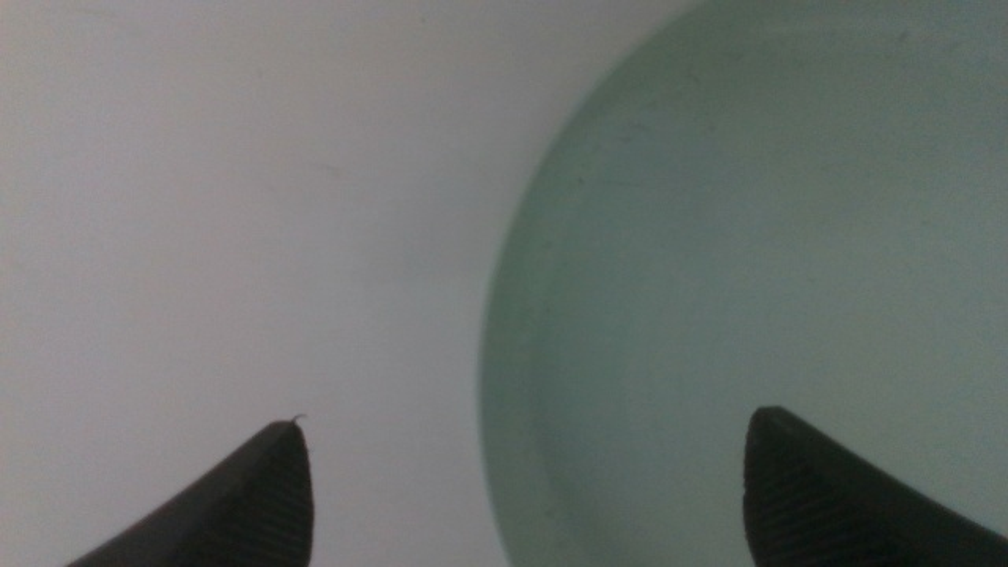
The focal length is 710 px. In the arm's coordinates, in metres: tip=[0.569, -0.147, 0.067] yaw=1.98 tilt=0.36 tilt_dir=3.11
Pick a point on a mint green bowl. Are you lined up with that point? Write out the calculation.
Mint green bowl: at (667, 322)
Spot straight below the gripper: (484, 401)
Error right in the image ≈ 0.046 m
Error up in the image ≈ 0.018 m
Image right, in the arm's axes = (cos(yaw), sin(yaw)) = (cos(1.98), sin(1.98)) = (-0.398, 0.917)
Image up, in the arm's axes = (-sin(yaw), cos(yaw)) = (-0.917, -0.398)
Move = error right × image right + error up × image up = 0.046 × (-0.398, 0.917) + 0.018 × (-0.917, -0.398) = (-0.035, 0.035) m
New position = tip + move = (0.569, -0.147) + (-0.035, 0.035) = (0.534, -0.112) m
Length of the move = √((-0.035)² + 0.035²) = 0.049 m
Lined up (within 0.02 m)? 0.049 ≥ 0.02, so no
